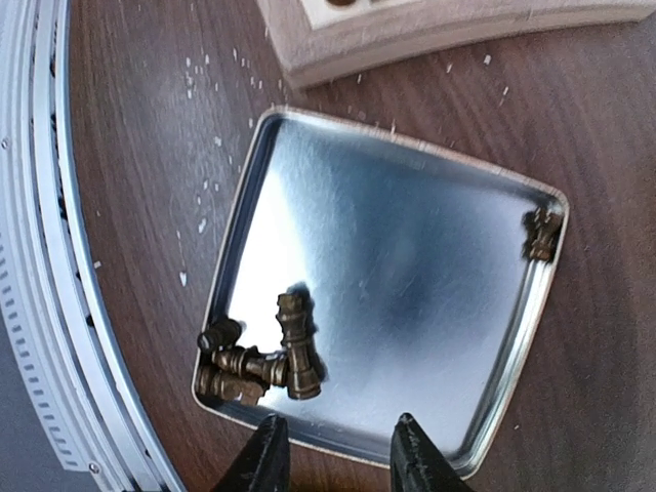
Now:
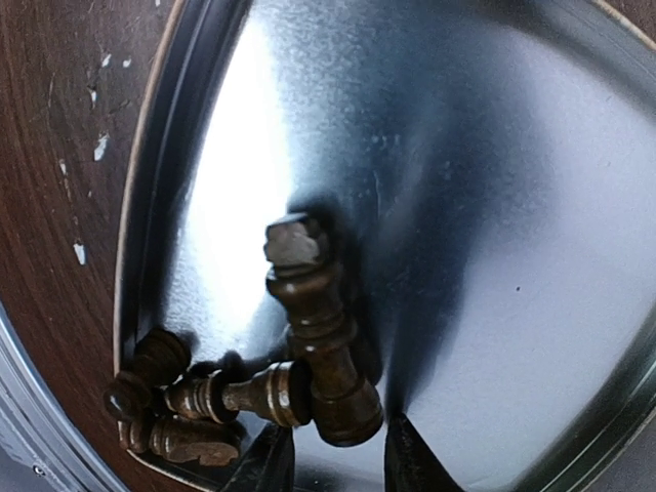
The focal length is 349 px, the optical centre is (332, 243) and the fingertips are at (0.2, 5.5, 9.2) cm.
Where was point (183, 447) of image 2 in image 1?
[232, 386]
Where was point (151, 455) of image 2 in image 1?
[210, 396]
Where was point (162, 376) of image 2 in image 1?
[227, 337]
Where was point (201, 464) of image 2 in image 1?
[241, 403]
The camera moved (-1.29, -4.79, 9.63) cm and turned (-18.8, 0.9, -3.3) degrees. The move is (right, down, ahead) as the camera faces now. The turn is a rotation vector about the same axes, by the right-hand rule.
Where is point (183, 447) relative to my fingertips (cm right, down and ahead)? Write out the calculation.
Match in image 1: (232, 386)
Lens distortion: too large to triangulate
Depth ≈ 8.6 cm
Right of the camera ≈ -4.5 cm
Down from the camera ≈ 6.2 cm
From the fingertips = (right, down, depth) - fingertips = (-4.5, 6.2, 8.6) - (0.2, 5.5, 9.2) = (-4.7, 0.7, -0.6) cm
Would closing now pinch that exact spot? maybe
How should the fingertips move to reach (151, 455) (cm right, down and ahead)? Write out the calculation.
Match in image 1: (210, 396)
Lens distortion: too large to triangulate
Depth ≈ 9.3 cm
Right of the camera ≈ -6.2 cm
Down from the camera ≈ 7.3 cm
From the fingertips = (right, down, depth) - fingertips = (-6.2, 7.3, 9.3) - (0.2, 5.5, 9.2) = (-6.4, 1.8, 0.1) cm
Would closing now pinch that exact spot? no
